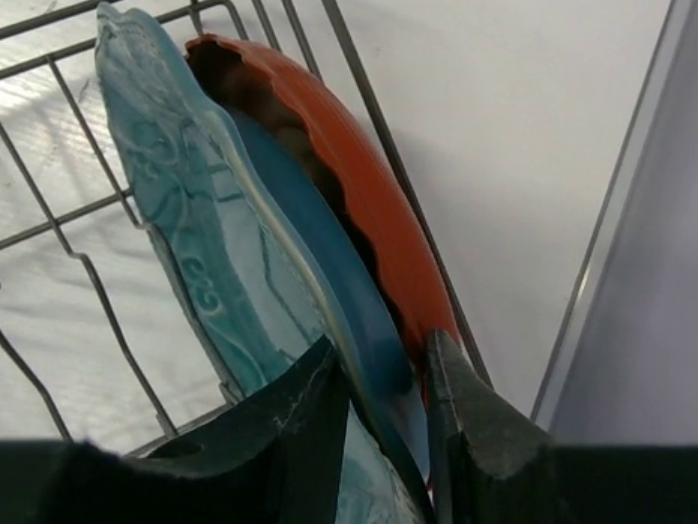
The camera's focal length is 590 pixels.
1. How far away from the viewer does the surface at (568, 228) sit? In inches, please.
12.5 in, roughly.
2. Which is farther out, the surface at (385, 255) or the surface at (593, 75)?
The more distant is the surface at (593, 75).
3. What's the distance from my viewpoint to the surface at (379, 257)? In inches, please.
Approximately 5.5 in.
